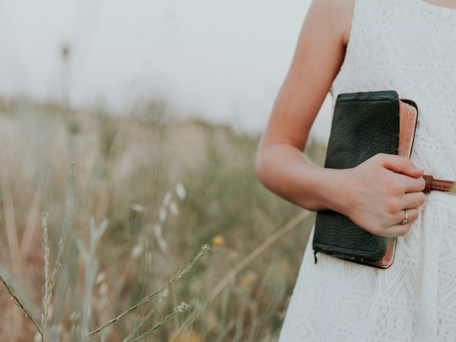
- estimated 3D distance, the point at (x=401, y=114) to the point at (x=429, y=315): 9 inches.
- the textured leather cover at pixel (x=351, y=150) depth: 27 inches.
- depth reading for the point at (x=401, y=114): 25 inches.
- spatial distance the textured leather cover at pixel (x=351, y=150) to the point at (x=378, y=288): 7 inches.
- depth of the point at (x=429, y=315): 25 inches.
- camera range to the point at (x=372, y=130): 25 inches.
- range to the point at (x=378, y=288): 26 inches.
